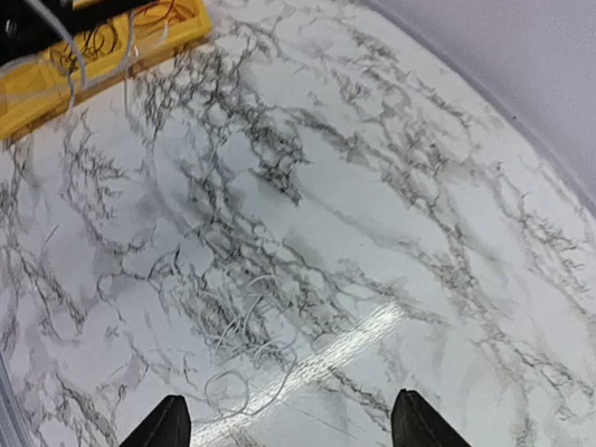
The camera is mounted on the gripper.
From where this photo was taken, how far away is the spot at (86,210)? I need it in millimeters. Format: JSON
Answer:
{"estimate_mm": 407}
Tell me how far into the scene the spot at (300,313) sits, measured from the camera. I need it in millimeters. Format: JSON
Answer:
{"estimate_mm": 361}
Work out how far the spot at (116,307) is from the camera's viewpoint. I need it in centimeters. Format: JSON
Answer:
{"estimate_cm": 35.8}
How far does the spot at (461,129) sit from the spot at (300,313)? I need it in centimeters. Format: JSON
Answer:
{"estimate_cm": 31.2}
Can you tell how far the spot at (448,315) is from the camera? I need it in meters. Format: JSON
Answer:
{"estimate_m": 0.359}
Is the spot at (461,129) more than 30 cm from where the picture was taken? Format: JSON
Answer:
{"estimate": true}
